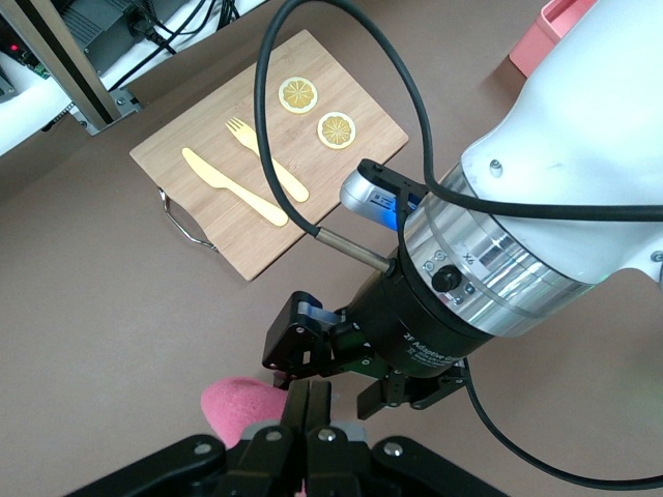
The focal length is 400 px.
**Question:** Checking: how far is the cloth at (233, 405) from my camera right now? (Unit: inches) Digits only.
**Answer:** 11.4

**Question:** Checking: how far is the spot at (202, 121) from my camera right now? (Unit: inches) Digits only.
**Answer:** 22.5

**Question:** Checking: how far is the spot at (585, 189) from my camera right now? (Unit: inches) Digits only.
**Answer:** 6.6

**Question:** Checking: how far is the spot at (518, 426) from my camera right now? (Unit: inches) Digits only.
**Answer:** 23.5

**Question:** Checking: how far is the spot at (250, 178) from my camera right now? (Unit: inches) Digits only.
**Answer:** 22.5

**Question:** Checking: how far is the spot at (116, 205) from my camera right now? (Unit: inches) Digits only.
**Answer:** 21.2

